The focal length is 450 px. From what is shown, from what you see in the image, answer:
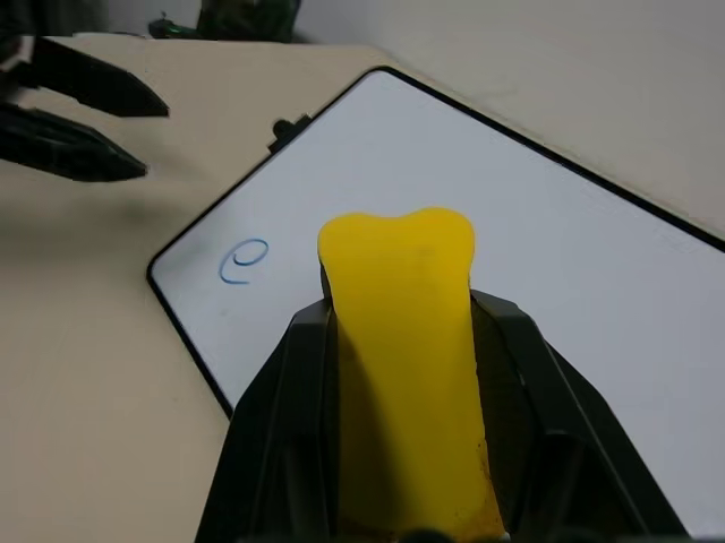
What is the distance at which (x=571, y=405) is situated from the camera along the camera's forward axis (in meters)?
0.064

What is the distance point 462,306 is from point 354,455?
37 mm

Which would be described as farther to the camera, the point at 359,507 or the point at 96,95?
the point at 96,95

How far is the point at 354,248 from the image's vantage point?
100mm

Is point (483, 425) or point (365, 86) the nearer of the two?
point (483, 425)

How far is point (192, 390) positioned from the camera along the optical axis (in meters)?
0.219

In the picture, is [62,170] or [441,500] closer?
[441,500]

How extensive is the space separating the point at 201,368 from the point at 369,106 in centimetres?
17.5

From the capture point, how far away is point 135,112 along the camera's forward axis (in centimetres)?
26.7

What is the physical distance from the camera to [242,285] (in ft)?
0.771

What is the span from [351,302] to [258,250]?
6.21 inches

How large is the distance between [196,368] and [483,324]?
0.181 meters

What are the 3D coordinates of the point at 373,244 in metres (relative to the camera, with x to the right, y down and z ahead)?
(0.004, -0.006, 0.100)

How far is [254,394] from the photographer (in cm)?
6.8

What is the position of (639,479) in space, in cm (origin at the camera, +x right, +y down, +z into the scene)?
(3.7, 2.7, 5.8)

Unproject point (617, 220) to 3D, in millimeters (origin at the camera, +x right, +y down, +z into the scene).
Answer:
(115, -23, 195)

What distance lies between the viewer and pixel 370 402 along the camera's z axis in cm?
8.7

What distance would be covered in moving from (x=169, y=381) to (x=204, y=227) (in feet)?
0.295

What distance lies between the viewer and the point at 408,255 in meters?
0.099

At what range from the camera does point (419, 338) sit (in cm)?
9.1
